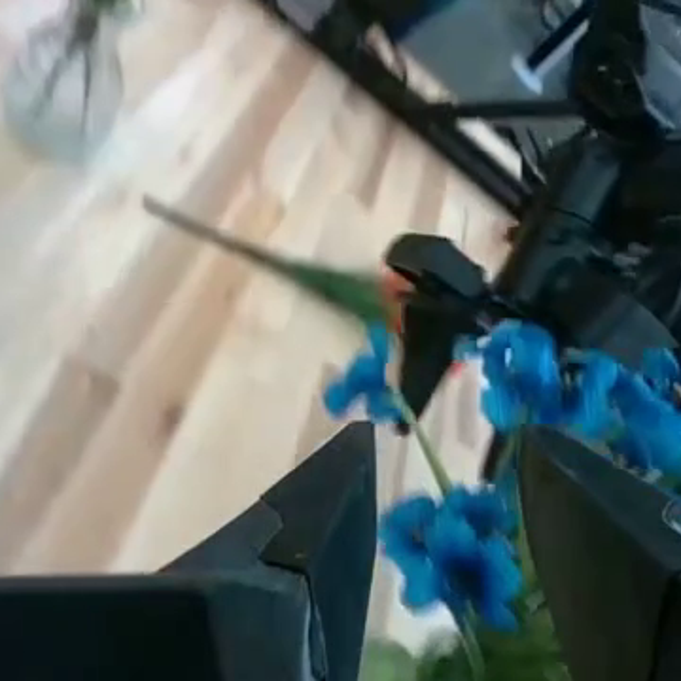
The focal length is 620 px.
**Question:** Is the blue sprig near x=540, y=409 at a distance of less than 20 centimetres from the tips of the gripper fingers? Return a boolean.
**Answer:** True

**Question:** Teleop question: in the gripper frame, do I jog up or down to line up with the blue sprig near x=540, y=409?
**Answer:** Down

